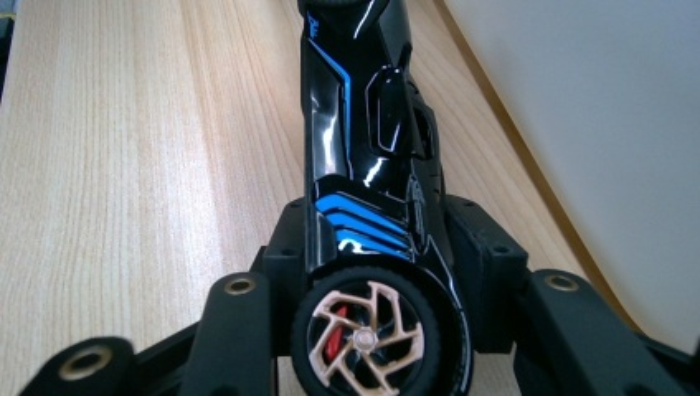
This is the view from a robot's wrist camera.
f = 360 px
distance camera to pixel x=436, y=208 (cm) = 7.9
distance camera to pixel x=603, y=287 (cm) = 11.8
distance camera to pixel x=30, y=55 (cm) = 17.3
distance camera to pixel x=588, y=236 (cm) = 13.2
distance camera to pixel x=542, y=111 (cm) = 16.1
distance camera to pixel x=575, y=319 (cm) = 5.8
